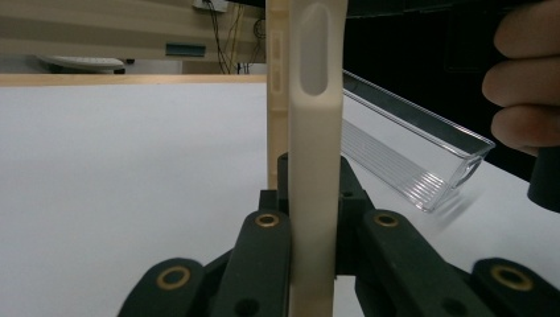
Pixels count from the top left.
Looking at pixel (425, 202) and the case seen at (316, 144), the camera sits closer to the case seen at (316, 144).
In this image, pixel (86, 65) is behind pixel (391, 208) by roughly 140.8 centimetres.
The camera's distance to pixel (263, 156) comes out to 32.3 centimetres.
In the depth comparison of pixel (375, 73) and pixel (303, 135), the closer one is pixel (303, 135).
Judging by eye, pixel (333, 74) is 6.3 centimetres from the camera.
The estimated distance from the case seen at (316, 144) to pixel (263, 156) is 25.9 centimetres.
